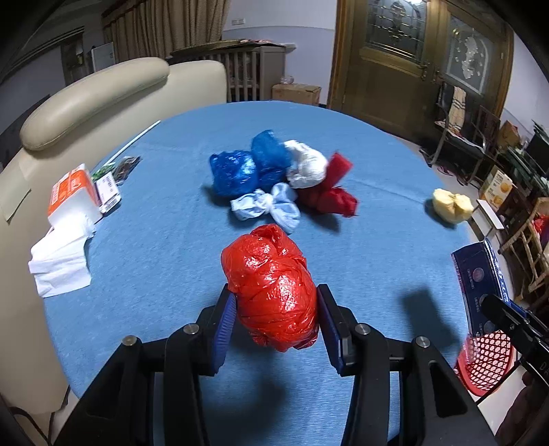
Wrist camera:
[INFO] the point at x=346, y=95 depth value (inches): 78.1
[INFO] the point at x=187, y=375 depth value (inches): 2.0
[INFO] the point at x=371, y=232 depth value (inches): 10.1
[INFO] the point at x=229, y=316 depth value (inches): 3.8
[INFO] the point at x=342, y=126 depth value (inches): 19.7
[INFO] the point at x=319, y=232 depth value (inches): 10.1
